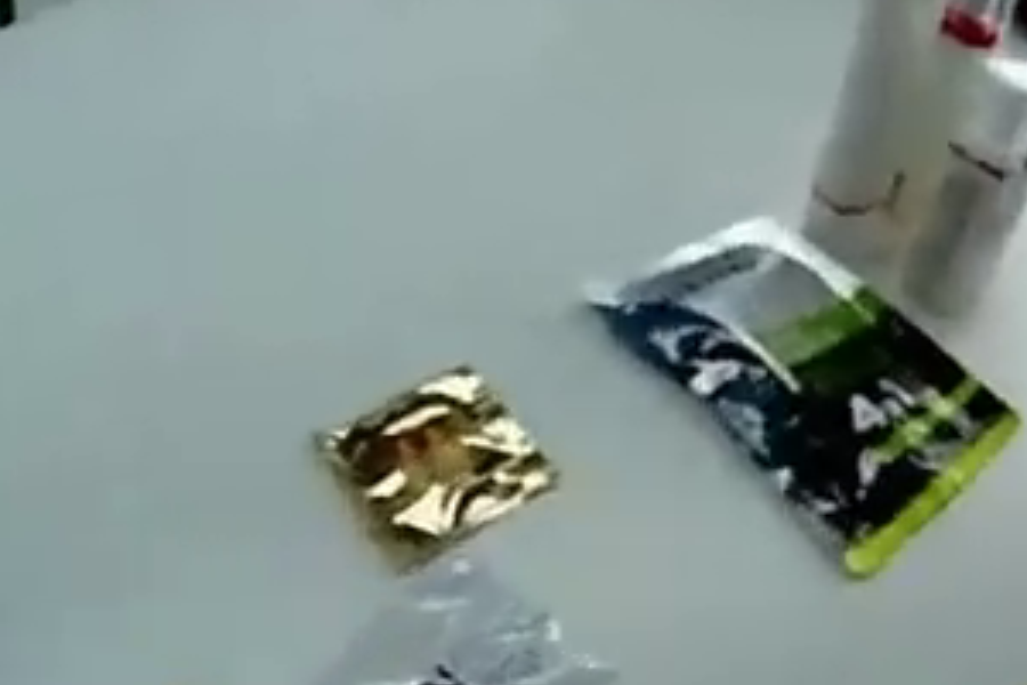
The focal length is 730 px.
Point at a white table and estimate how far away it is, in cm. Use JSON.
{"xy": [100, 244], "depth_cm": 31.0}
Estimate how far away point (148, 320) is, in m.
0.275
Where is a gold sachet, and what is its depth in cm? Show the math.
Pixel: (436, 460)
Endpoints: (365, 502), (514, 419)
Size in the image = sqrt((514 - 365)^2 + (502 - 419)^2) = 171 px
Real size: about 5.9 cm
Distance = focal length * real size / size in the image = 730 * 5.9 / 171 = 25.2 cm
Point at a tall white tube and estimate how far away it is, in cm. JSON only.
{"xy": [895, 73], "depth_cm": 25.5}
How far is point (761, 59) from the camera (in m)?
0.522
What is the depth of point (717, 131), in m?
0.418
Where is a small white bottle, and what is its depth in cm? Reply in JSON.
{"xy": [984, 183], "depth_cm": 25.6}
